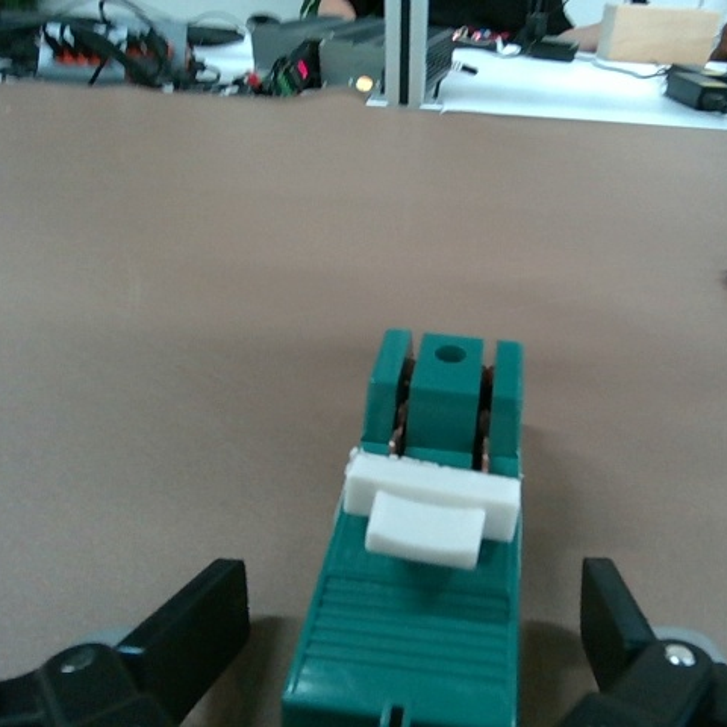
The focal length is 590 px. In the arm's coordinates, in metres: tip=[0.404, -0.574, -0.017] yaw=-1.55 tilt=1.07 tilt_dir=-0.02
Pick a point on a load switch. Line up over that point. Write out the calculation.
Load switch: at (420, 591)
Spot straight below the gripper: (411, 591)
Gap right in the picture ~ 0.002 m
Gap up in the picture ~ -0.026 m
Picture right, in the arm's axes = (cos(yaw), sin(yaw)) = (cos(-1.55), sin(-1.55)) = (0.021, -1.000)
Picture up, in the arm's axes = (-sin(yaw), cos(yaw)) = (1.000, 0.021)
Move = gap right * picture right + gap up * picture up = 0.002 * (0.021, -1.000) + (-0.026) * (1.000, 0.021) = (-0.026, -0.003) m
New position = tip + move = (0.404, -0.574) + (-0.026, -0.003) = (0.378, -0.577) m
Length of the move = sqrt((-0.026)**2 + (-0.003)**2) = 0.026 m
Lined up before moving (within 0.02 m)? 0.026 >= 0.02, so no
